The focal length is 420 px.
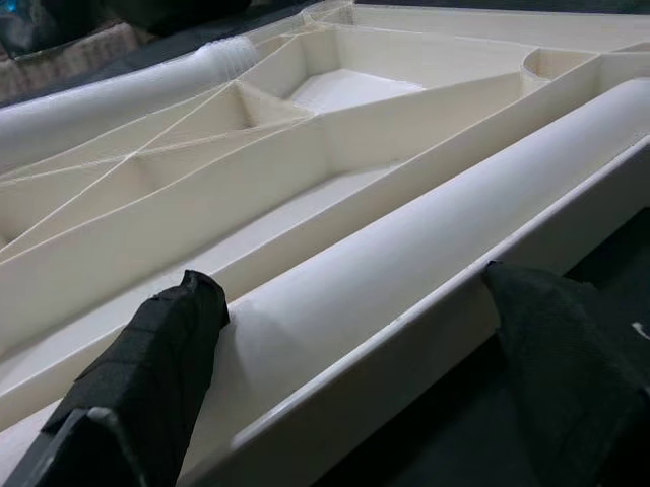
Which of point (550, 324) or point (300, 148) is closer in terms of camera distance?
point (550, 324)

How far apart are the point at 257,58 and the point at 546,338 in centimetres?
27.6

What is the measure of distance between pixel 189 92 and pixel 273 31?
124 mm

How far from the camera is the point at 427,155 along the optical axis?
14.0 centimetres

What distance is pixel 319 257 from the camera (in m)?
0.11

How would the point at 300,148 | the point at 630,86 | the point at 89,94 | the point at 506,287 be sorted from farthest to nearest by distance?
the point at 89,94 > the point at 300,148 > the point at 630,86 > the point at 506,287

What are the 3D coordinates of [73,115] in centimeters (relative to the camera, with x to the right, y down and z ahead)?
(-14.8, -7.4, 24.1)

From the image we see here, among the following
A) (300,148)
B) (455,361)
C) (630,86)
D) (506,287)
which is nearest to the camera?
(506,287)

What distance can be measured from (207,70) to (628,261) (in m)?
0.25

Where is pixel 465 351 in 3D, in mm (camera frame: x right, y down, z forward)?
(36, 28, 109)

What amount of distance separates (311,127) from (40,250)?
11.7cm

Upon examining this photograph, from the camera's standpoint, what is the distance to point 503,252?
10.2 centimetres

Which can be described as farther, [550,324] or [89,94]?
[89,94]

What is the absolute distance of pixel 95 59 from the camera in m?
0.85

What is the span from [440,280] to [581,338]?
40 millimetres

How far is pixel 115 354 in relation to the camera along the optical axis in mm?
66

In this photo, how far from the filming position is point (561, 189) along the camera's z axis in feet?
0.39

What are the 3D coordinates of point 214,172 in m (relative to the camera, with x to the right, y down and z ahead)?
(-0.047, -0.029, 0.172)

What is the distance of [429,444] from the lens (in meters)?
0.10

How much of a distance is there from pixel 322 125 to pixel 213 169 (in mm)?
53

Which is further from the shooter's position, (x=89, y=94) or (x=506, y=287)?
(x=89, y=94)

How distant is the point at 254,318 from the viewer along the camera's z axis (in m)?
0.10

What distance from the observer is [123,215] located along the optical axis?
0.16 m
